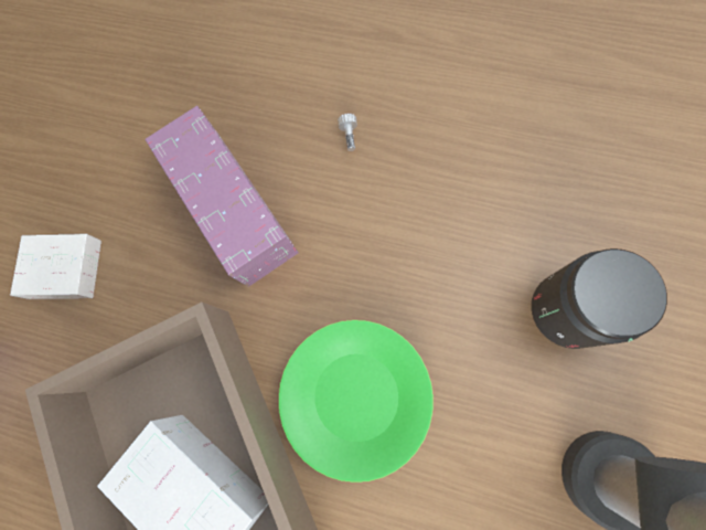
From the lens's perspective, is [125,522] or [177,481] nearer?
[177,481]

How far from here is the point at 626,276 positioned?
38.2 centimetres

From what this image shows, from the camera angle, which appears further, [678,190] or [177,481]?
[678,190]

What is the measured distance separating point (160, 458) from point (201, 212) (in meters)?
0.253

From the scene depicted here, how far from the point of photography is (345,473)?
453 mm

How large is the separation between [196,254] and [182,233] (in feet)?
0.115

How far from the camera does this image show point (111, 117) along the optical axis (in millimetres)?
607

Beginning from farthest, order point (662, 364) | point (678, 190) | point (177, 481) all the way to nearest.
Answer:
point (678, 190) → point (662, 364) → point (177, 481)

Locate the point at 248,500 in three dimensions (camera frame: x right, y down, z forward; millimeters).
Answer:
(-102, 231, 431)

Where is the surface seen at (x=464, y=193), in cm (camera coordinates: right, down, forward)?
(13.6, -8.6, 53.4)

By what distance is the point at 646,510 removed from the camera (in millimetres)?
316

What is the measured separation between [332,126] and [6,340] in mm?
488

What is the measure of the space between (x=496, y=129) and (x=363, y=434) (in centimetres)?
39.8

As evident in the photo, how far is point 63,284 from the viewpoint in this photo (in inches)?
20.59

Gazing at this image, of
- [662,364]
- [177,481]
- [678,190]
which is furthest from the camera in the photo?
[678,190]

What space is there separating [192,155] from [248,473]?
14.17 inches

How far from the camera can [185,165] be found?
0.501 metres

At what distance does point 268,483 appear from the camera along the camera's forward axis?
0.406 m

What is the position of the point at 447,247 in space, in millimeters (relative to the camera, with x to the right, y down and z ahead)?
(112, -20, 520)

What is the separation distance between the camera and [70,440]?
45.9 cm

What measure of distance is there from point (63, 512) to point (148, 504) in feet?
0.270

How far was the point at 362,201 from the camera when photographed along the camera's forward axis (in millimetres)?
544
